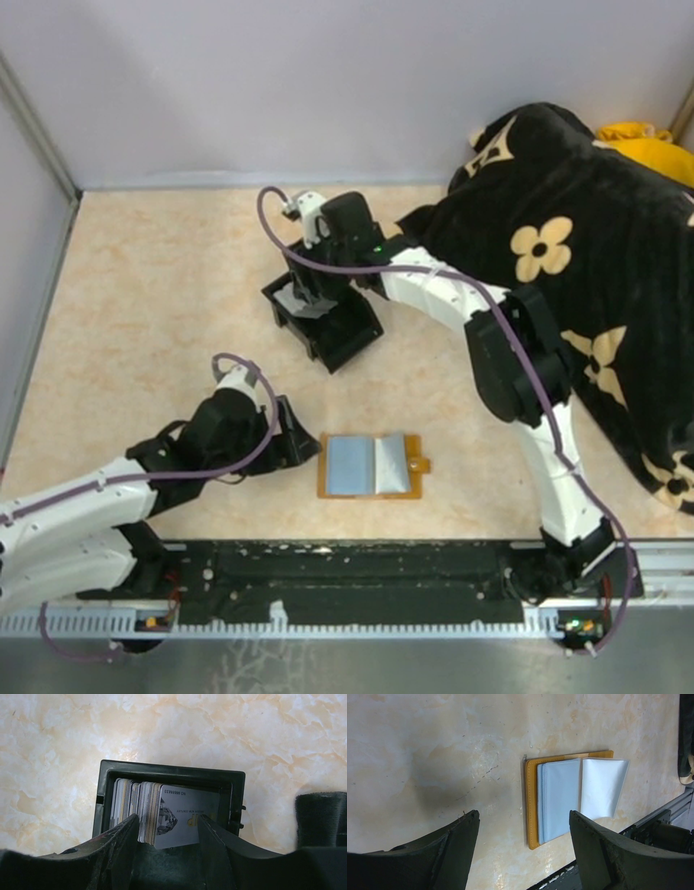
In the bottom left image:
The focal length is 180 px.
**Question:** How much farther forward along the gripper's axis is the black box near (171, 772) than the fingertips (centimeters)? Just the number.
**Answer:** 2.4

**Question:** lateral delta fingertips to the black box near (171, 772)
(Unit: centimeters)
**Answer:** right by 0.3

